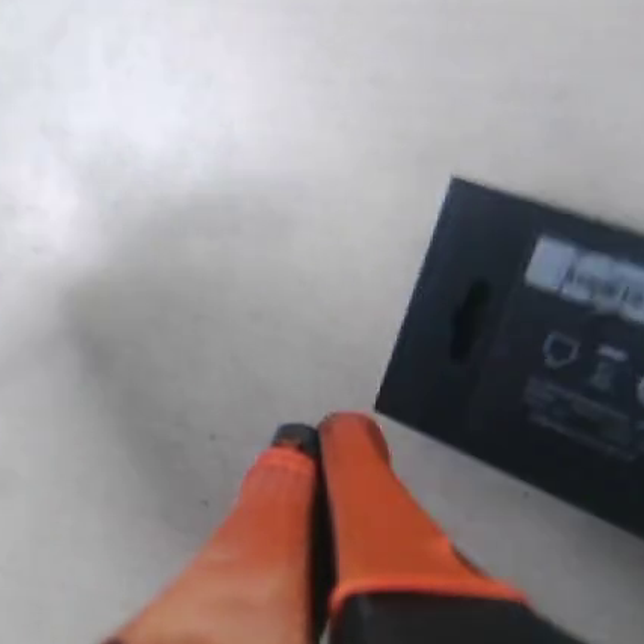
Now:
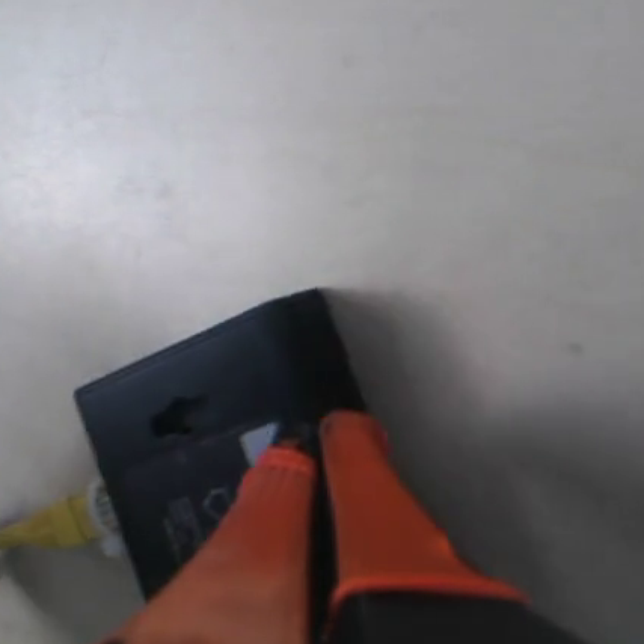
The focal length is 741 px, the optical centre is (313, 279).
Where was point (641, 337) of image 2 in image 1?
out of view
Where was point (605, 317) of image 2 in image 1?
out of view
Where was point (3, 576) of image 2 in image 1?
hidden
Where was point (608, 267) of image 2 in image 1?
out of view
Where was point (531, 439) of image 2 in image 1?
out of view
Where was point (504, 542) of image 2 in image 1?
out of view
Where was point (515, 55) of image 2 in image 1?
out of view
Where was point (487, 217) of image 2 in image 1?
out of view
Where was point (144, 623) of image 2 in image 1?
on the gripper
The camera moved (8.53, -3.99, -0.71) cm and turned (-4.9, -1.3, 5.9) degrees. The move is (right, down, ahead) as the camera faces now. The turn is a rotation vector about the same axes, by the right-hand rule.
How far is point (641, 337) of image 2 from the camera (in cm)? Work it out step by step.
In image 1: out of view, so can't triangulate
Estimated depth ~ 13.7 cm
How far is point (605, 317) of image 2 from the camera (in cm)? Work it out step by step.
In image 1: out of view, so can't triangulate
Estimated depth ~ 14.0 cm
